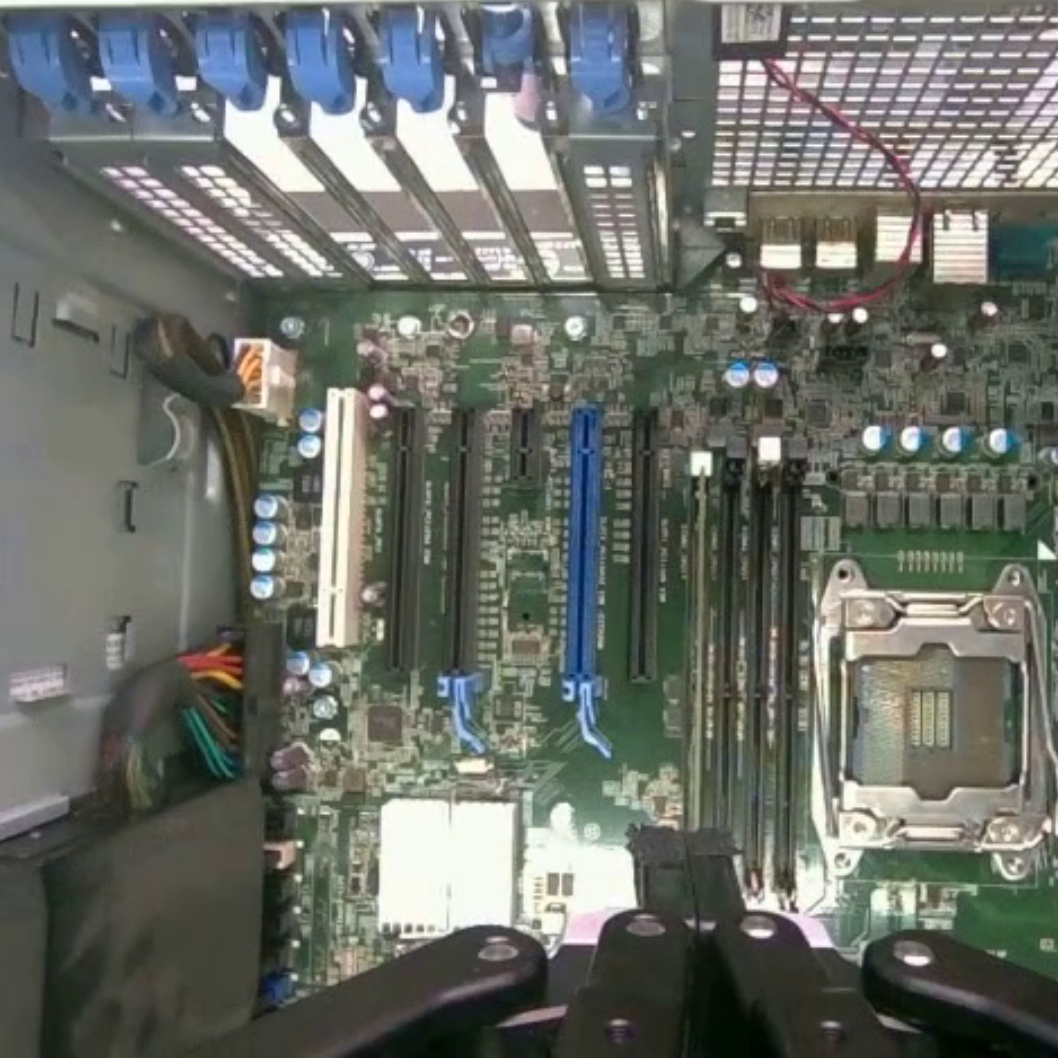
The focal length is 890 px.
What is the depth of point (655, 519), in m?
0.301
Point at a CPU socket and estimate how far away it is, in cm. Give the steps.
Pixel: (935, 718)
Edge pixels: (937, 592), (937, 849)
Apparent size = 849 − 592 = 257 px
Physical size ≈ 8.4 cm
Depth = focal length × physical size / apparent size = 890 × 8.4 / 257 = 29.1 cm
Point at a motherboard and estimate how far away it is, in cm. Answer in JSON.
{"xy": [838, 589], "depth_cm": 29.7}
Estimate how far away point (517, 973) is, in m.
0.088
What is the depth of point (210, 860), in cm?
25.0
